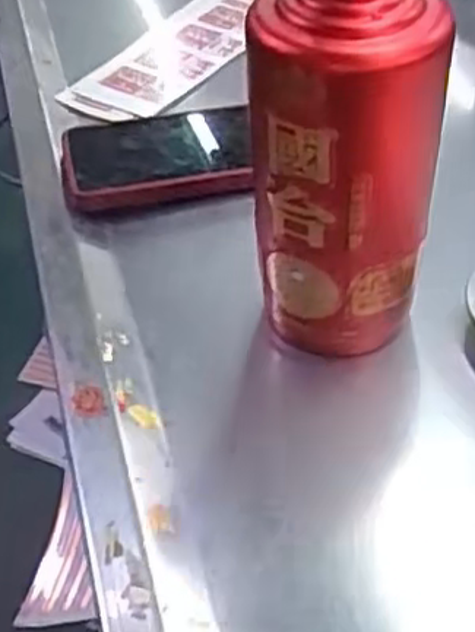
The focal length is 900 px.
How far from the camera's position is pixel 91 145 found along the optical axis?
592 millimetres

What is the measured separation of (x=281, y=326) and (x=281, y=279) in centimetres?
4.3

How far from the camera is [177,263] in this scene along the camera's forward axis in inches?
20.64

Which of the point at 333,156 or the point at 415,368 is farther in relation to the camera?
the point at 415,368

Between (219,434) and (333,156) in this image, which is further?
(219,434)

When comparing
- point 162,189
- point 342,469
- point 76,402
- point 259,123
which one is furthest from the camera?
point 162,189

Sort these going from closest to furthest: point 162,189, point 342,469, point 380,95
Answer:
point 380,95 < point 342,469 < point 162,189

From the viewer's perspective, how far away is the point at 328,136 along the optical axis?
1.181 feet

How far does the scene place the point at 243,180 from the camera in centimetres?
55.2

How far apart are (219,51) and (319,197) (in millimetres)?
359

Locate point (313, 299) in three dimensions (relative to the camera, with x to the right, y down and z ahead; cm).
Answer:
(3.6, -0.8, 42.5)

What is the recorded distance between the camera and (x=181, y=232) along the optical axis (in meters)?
0.535

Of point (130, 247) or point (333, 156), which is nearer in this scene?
point (333, 156)

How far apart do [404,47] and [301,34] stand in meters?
0.042

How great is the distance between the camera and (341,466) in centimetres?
49.8

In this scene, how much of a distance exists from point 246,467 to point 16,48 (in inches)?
16.05

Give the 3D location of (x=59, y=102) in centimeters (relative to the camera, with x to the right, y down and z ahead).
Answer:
(-12.7, -15.2, 64.6)

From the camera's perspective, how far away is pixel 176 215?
0.545m

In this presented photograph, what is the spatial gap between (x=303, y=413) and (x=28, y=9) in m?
0.481

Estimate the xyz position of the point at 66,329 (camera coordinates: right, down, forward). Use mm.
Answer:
(-90, 7, 477)

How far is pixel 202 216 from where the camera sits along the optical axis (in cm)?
54.4

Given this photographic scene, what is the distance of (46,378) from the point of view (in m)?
0.787

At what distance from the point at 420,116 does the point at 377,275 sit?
0.080 metres
